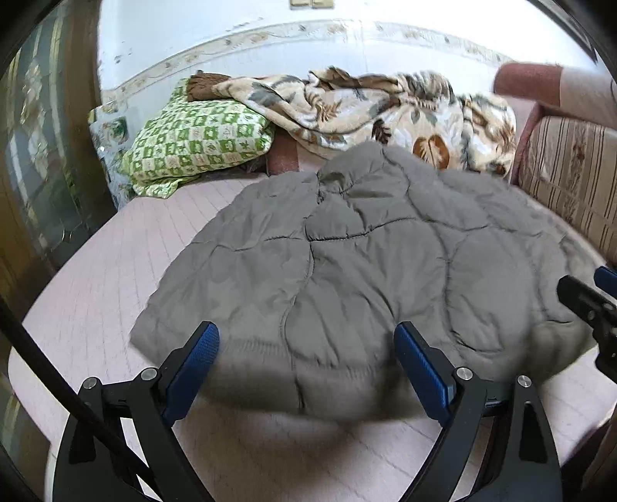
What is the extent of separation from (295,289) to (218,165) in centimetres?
57.3

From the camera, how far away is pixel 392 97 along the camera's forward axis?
55.9 cm

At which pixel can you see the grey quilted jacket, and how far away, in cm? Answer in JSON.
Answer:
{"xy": [366, 266], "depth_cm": 14.5}

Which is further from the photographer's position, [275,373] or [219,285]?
[219,285]

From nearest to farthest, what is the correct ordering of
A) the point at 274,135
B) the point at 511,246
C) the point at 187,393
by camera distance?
the point at 187,393 < the point at 511,246 < the point at 274,135

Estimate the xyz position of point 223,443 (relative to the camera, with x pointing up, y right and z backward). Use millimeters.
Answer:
(-143, -65, -134)

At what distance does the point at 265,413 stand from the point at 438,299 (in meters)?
0.15

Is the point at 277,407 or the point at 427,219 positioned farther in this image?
the point at 427,219

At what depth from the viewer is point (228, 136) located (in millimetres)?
518

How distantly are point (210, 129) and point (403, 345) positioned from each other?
630mm

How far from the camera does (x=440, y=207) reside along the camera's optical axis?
0.17m

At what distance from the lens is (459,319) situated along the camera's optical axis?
0.12 meters

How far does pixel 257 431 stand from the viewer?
0.14 metres

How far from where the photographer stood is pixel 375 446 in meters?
0.13

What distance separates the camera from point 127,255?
1.221ft

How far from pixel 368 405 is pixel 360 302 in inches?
2.34

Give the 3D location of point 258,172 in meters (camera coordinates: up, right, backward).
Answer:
(0.264, -0.151, -0.696)

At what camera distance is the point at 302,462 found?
123mm
